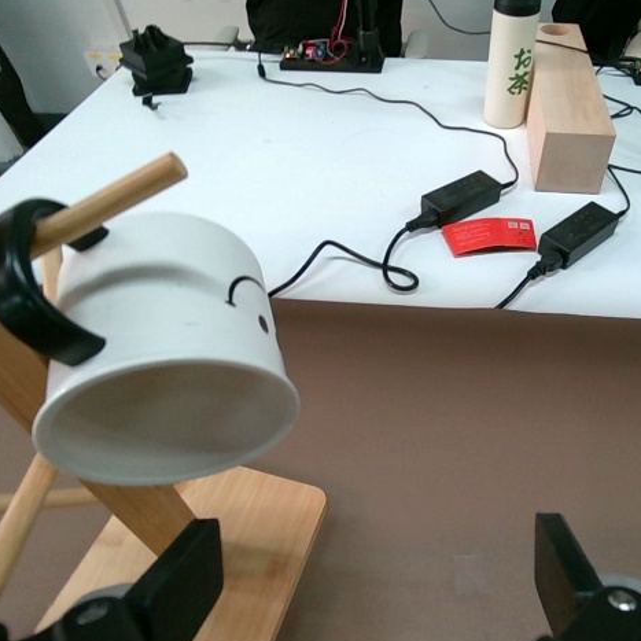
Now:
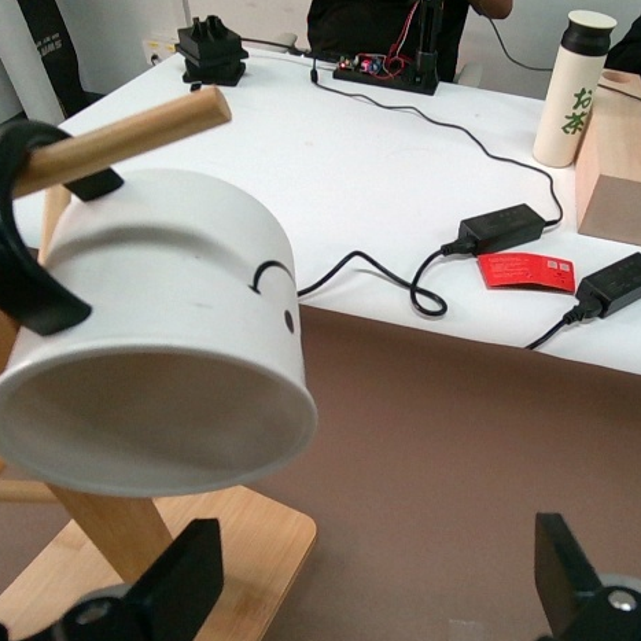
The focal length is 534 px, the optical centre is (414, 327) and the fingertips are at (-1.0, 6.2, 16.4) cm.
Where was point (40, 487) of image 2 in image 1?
[82, 492]
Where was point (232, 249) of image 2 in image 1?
[207, 273]
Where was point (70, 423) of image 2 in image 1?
[101, 432]
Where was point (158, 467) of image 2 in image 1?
[177, 457]
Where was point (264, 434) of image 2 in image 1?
[257, 419]
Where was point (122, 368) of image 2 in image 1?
[134, 382]
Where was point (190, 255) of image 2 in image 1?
[174, 285]
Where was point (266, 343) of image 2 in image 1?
[247, 345]
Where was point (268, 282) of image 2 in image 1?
[241, 295]
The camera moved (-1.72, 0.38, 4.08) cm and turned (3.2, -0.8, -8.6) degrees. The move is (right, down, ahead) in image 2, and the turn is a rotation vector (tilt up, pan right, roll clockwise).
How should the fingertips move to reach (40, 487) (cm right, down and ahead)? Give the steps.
Same point in image 1: (82, 492)
Lens distortion: small, but the parallax is too slight for a reliable depth
Depth by eye ≈ 24.7 cm
Right of the camera ≈ -17.6 cm
Down from the camera ≈ 7.5 cm
From the fingertips = (right, down, depth) − fingertips = (-17.6, 7.5, 24.7) − (-1.0, 6.2, 16.4) = (-16.6, 1.3, 8.3) cm
Would the fingertips close on that exact spot? no
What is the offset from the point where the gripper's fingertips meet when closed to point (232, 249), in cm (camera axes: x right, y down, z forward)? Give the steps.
Same point in image 1: (207, 273)
Lens distortion: small
With the camera's turn undone = (207, 273) rotated by (-3.2, 0.8, 8.6) degrees = (225, 274)
Parallax in y = 274 − 249 = 25 px
Pixels from centre = 274 − 327 = -53 px
Depth = (focal length × move down − pixels from centre × move ahead) ÷ parallax = (534 × 0.38 − (-53) × 4.08) ÷ 25 = (202.92 − (-216.24)) ÷ 25 = 419.16 ÷ 25 = 16.8 cm
Right of the camera = (x − centre x) × depth ÷ focal length = (232 − 414) × 16.8 ÷ 534 = -5.7 cm
Down from the camera = (y − centre y) × depth ÷ focal length = (249 − 327) × 16.8 ÷ 534 = -2.5 cm
From the fingertips = (right, down, depth) − fingertips = (-5.7, -2.5, 16.8) − (-1.0, 6.2, 16.4) = (-4.7, -8.7, 0.4) cm
Would the fingertips close on that exact spot? no
